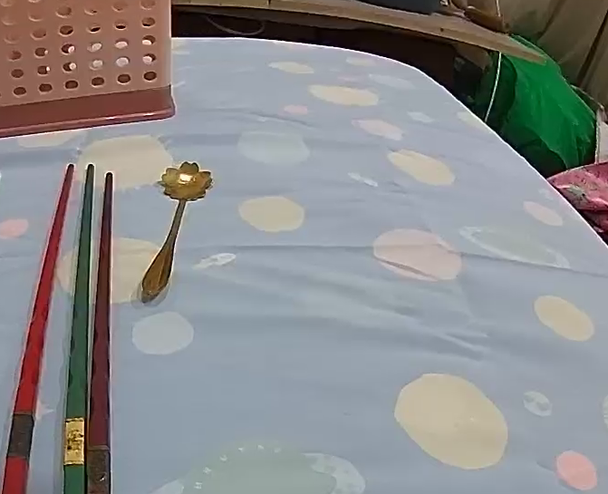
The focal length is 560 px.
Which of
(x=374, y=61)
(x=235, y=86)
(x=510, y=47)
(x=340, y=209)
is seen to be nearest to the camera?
(x=340, y=209)

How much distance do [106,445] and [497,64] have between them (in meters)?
1.091

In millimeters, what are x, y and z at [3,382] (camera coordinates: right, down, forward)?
(-111, 47, 183)

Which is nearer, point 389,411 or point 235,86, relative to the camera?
point 389,411

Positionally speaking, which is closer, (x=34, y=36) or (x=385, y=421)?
(x=385, y=421)

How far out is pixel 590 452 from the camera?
202 millimetres

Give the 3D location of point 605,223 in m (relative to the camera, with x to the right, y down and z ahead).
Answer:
(0.617, -0.083, 1.033)

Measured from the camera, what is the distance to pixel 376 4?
0.950 meters

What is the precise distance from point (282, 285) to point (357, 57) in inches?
19.02

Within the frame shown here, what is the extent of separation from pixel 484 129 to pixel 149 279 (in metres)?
0.379

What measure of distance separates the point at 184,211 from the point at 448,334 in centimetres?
14.9

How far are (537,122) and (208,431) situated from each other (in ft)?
3.480

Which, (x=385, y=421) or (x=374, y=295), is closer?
(x=385, y=421)

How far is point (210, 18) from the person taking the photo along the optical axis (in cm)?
86.5

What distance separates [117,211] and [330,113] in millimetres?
220

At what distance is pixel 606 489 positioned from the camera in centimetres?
18.8

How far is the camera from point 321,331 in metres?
0.233

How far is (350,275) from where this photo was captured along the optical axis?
269 millimetres

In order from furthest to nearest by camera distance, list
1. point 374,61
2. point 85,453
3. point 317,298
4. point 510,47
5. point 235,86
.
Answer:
point 510,47 > point 374,61 > point 235,86 > point 317,298 > point 85,453

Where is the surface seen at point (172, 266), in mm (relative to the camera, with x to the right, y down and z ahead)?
(-60, 9, 256)

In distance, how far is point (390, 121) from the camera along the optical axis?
460 mm

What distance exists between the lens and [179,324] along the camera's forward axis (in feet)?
0.735

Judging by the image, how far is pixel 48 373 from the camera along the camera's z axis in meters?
0.191
